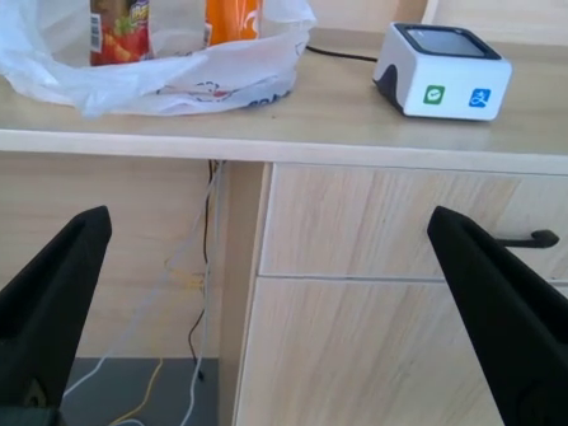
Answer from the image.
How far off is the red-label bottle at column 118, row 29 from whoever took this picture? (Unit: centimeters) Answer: 37.8
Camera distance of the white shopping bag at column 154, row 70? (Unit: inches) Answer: 12.0
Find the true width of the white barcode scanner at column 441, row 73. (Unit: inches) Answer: 5.1
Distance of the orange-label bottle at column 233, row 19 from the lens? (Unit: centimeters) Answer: 41.8
